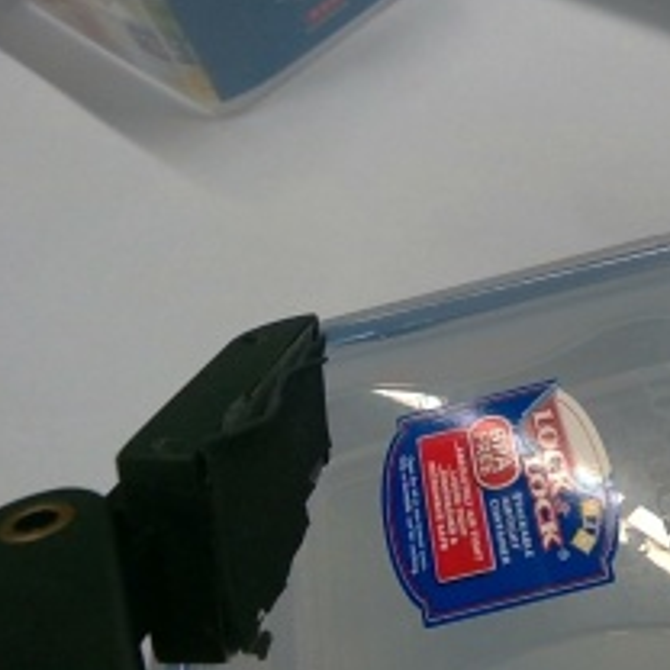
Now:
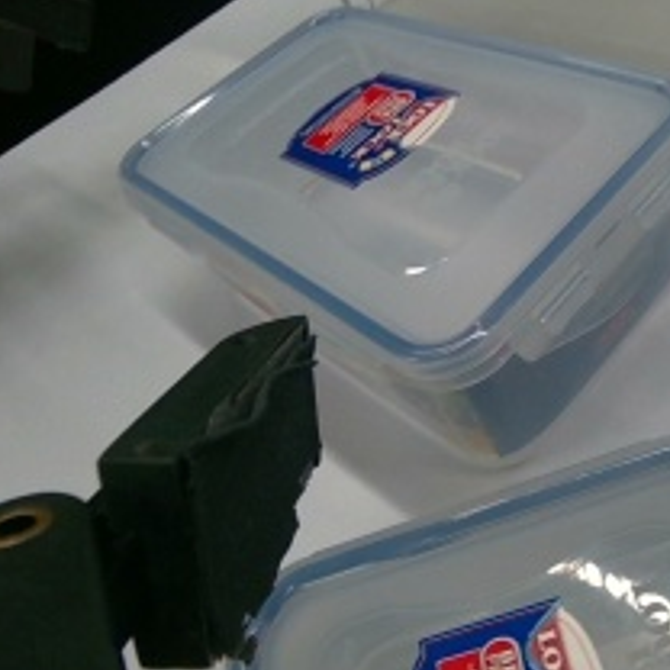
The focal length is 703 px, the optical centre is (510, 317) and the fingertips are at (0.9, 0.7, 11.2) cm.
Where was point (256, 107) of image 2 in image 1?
out of view
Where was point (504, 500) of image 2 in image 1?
[497, 288]
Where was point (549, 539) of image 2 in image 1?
[546, 326]
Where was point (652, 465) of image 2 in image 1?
[660, 260]
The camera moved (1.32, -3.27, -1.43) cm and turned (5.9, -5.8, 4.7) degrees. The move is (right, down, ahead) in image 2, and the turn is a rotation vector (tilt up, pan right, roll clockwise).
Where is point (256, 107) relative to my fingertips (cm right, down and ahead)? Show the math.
Same point in image 1: out of view, so can't triangulate
Estimated depth ≈ 26.5 cm
Right of the camera ≈ -9.7 cm
Down from the camera ≈ -8.0 cm
From the fingertips = (right, down, depth) - fingertips = (-9.7, -8.0, 26.5) - (0.9, 0.7, 11.2) = (-10.6, -8.7, 15.3) cm
Between the fingers? no
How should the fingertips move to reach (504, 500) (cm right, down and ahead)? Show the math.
Same point in image 1: (497, 288)
Lens distortion: small
With the camera's turn undone = (497, 288) rotated by (-5.9, 5.8, -4.7) degrees = (569, 359)
Parallax in y = 359 - 500 = -141 px
Pixels from centre = 359 - 317 = 42 px
Depth = (focal length × move down - pixels from centre × move ahead) / parallax = (703 × (-3.27) - 42 × (-1.43)) / (-141) = (-2298.81 - (-60.06)) / (-141) = -2238.75 / (-141) = 15.9 cm
Right of the camera = (x - centre x) × depth / focal length = (504 - 510) × 15.9 / 703 = -0.1 cm
Down from the camera = (y - centre y) × depth / focal length = (500 - 317) × 15.9 / 703 = 4.1 cm
From the fingertips = (right, down, depth) - fingertips = (-0.1, 4.1, 15.9) - (0.9, 0.7, 11.2) = (-1.0, 3.4, 4.7) cm
Between the fingers? no
